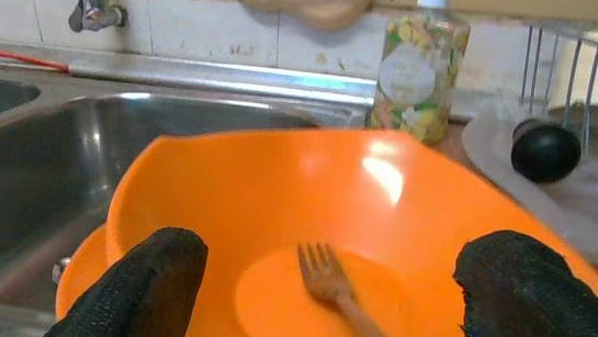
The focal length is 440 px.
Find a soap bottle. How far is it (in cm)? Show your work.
Position in the image: (426, 41)
Edge pixels: (387, 31), (465, 50)
Apparent size = √((465 − 387)² + (50 − 31)²) = 80 px
Actual size ≈ 7.9 cm
Distance = focal length × actual size / apparent size = 440 × 7.9 / 80 = 43.5 cm
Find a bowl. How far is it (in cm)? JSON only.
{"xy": [397, 208], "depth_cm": 25.6}
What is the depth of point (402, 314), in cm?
21.6
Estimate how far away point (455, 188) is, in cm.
24.2
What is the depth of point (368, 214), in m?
0.261
